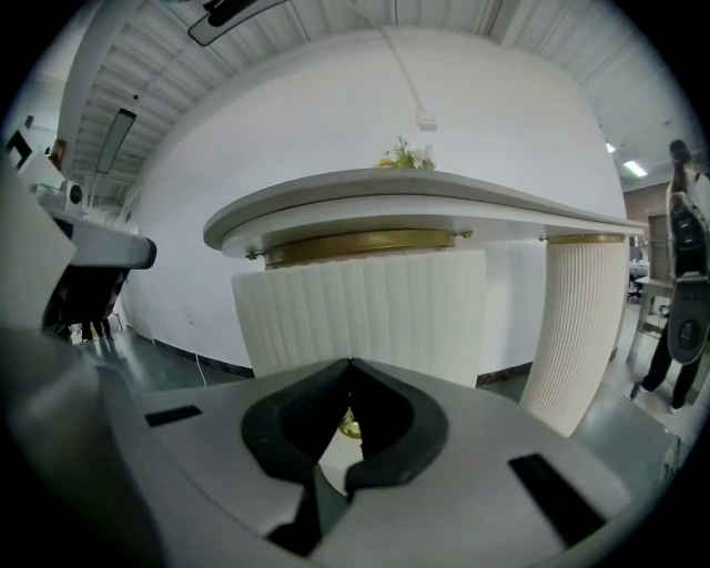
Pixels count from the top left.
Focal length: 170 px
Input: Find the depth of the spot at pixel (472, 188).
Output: 10 centimetres
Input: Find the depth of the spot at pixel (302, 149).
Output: 70 centimetres
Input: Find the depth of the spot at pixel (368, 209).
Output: 11 centimetres
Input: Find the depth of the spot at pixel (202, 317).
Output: 95 centimetres
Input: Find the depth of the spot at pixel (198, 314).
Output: 96 centimetres
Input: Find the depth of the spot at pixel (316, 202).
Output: 11 centimetres
